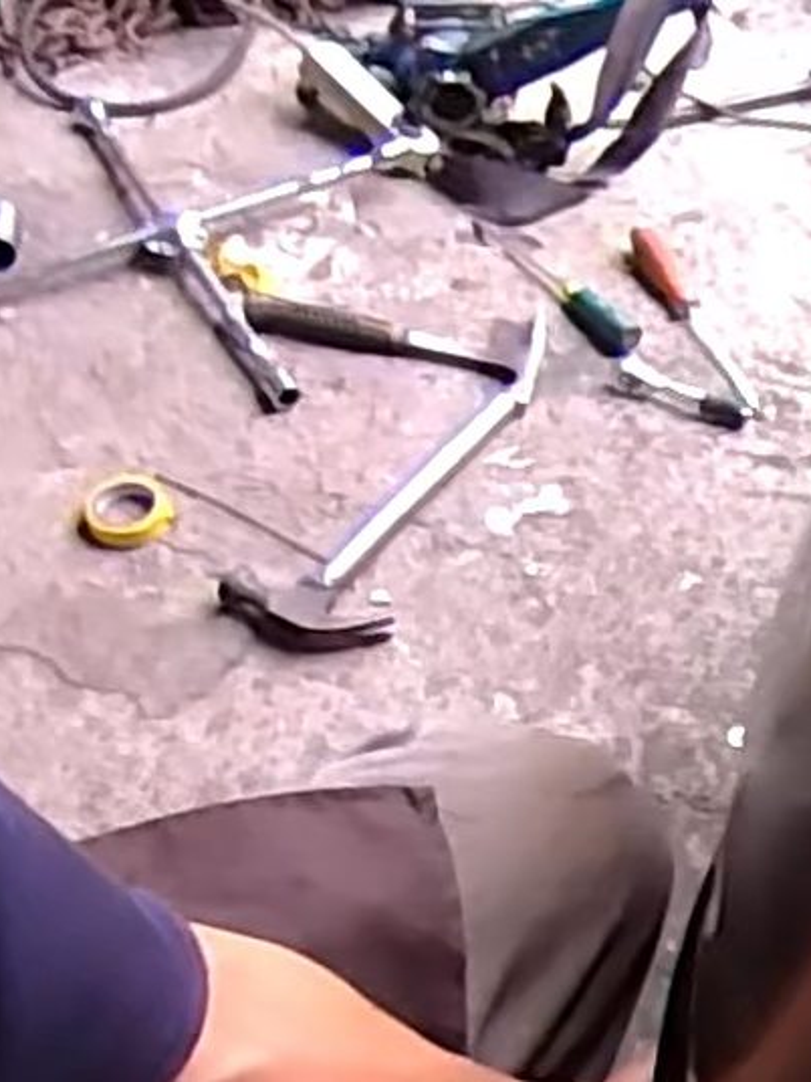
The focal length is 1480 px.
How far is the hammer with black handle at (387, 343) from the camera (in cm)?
138.5
